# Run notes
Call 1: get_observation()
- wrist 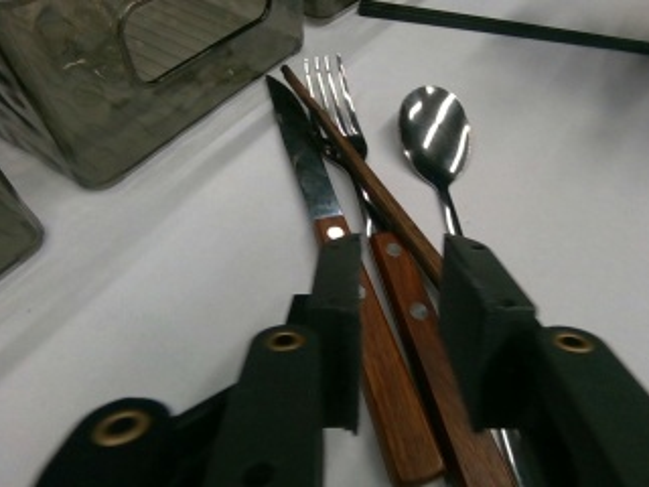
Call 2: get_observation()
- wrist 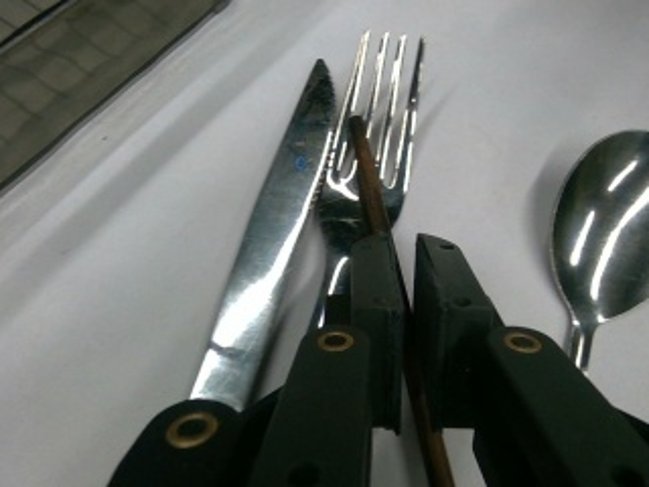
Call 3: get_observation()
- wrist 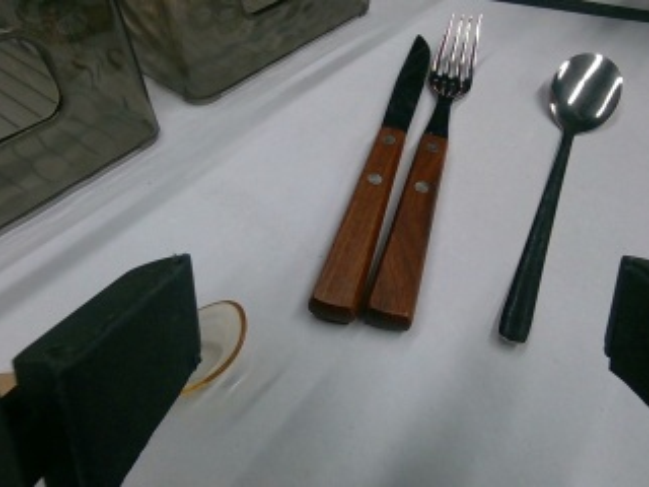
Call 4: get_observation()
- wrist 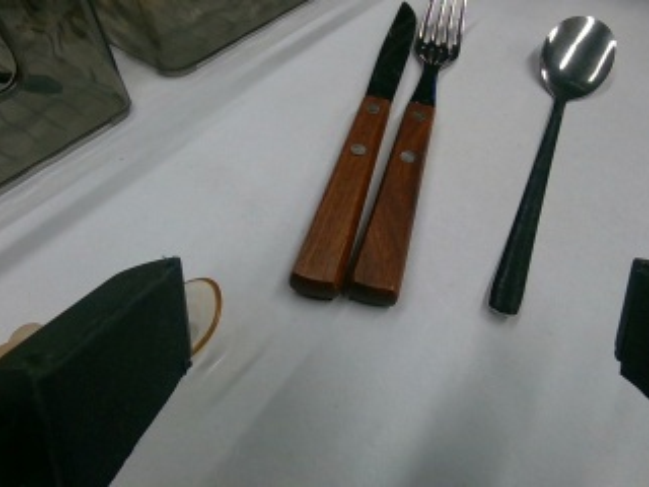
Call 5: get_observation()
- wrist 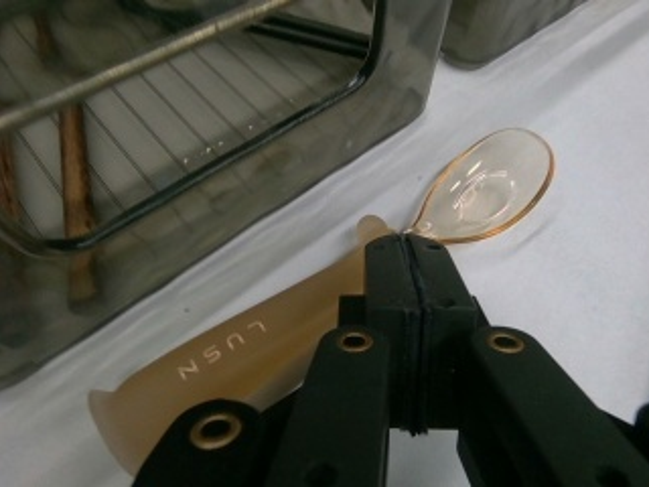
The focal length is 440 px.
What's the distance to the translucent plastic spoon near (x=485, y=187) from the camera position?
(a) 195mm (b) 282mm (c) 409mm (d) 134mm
d
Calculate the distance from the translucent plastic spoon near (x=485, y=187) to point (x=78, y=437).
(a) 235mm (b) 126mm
b
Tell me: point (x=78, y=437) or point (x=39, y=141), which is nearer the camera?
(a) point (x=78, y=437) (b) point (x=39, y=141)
a
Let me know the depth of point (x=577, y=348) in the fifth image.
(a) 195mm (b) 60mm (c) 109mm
c
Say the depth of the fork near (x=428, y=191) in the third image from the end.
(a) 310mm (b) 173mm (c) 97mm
b
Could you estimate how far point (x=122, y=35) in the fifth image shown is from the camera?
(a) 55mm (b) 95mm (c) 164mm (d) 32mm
c
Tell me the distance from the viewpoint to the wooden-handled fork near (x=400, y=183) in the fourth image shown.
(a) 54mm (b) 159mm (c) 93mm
b
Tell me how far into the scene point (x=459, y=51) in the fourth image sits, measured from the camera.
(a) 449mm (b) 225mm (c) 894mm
b
